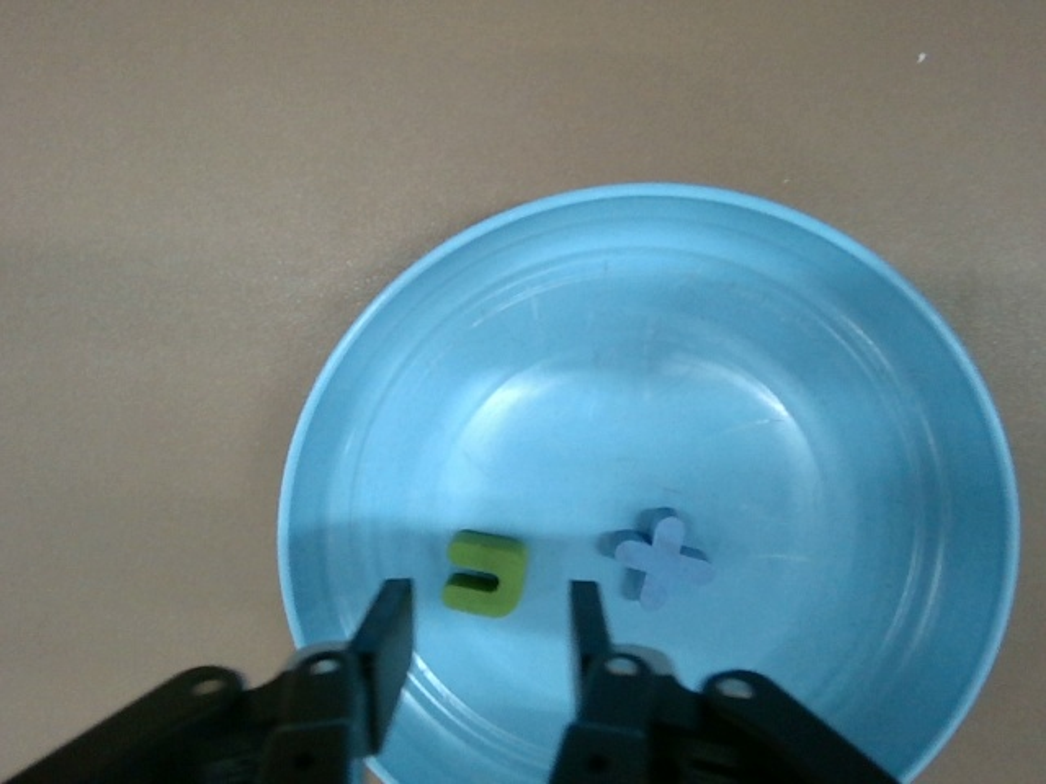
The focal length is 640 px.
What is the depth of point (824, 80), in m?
0.18
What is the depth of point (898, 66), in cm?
17.6
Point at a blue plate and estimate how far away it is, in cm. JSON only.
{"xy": [608, 355], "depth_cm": 18.5}
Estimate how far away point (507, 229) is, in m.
0.16
